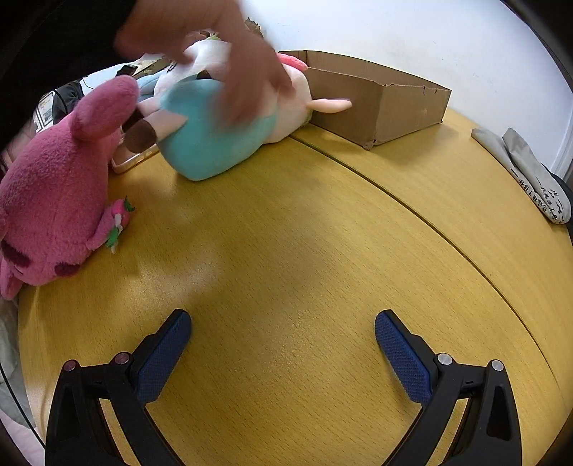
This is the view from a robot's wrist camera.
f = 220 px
**Question:** Identify whichever of the surface at (138,357) and the surface at (282,285) lies farther from the camera.
**Answer:** the surface at (282,285)

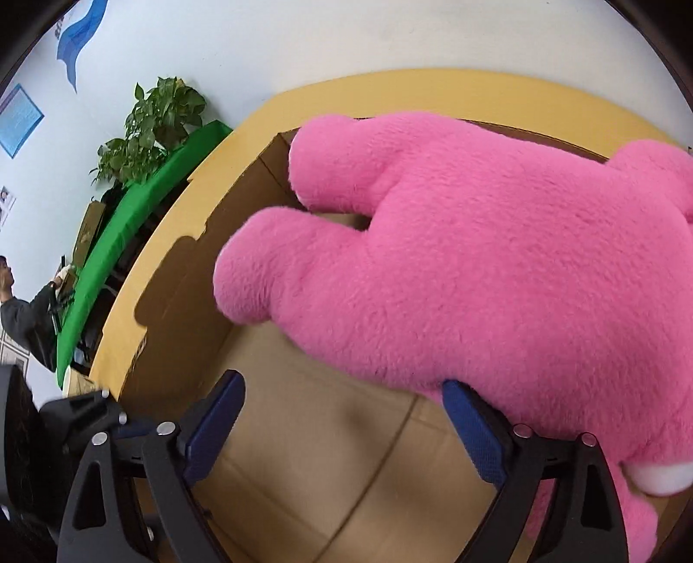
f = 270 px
**Question:** Identify whichever of the surface at (186,246) and the surface at (416,97) lies farther from the camera.
**Answer:** the surface at (416,97)

